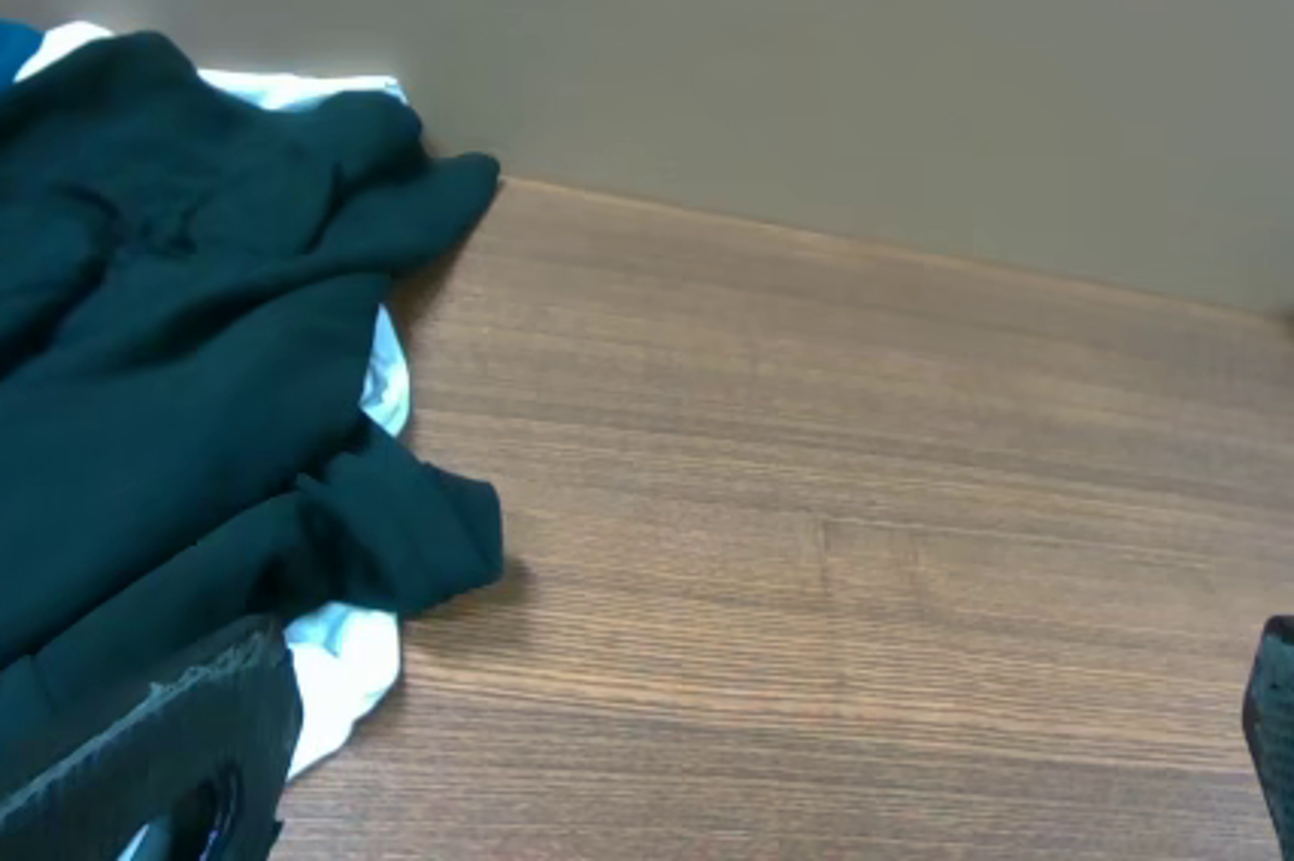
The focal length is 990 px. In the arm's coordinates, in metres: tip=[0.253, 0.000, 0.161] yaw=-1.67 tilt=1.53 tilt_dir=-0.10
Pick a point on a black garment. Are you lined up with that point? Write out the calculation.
Black garment: at (107, 477)
Where the gripper would land, going straight down: below the picture
Offset right in the picture ~ -0.159 m
Offset up in the picture ~ 0.144 m
Picture right, in the arm's axes = (cos(yaw), sin(yaw)) = (cos(-1.67), sin(-1.67)) = (-0.099, -0.995)
Picture up, in the arm's axes = (-sin(yaw), cos(yaw)) = (0.995, -0.099)
Move = offset right * picture right + offset up * picture up = -0.159 * (-0.099, -0.995) + 0.144 * (0.995, -0.099) = (0.159, 0.144) m
New position = tip + move = (0.253, 0.000) + (0.159, 0.144) = (0.412, 0.144) m
Distance to move = sqrt(0.159**2 + 0.144**2) = 0.215 m
Lined up (within 0.02 m)? 0.215 >= 0.02, so no
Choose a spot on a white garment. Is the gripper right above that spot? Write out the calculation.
White garment: at (343, 638)
Where the gripper would land, going straight down: below the picture
Offset right in the picture ~ -0.092 m
Offset up in the picture ~ 0.137 m
Picture right, in the arm's axes = (cos(yaw), sin(yaw)) = (cos(-1.67), sin(-1.67)) = (-0.099, -0.995)
Picture up, in the arm's axes = (-sin(yaw), cos(yaw)) = (0.995, -0.099)
Move = offset right * picture right + offset up * picture up = -0.092 * (-0.099, -0.995) + 0.137 * (0.995, -0.099) = (0.145, 0.078) m
New position = tip + move = (0.253, 0.000) + (0.145, 0.078) = (0.398, 0.078) m
Distance to move = sqrt(0.145**2 + 0.078**2) = 0.165 m
Lined up (within 0.02 m)? 0.165 >= 0.02, so no
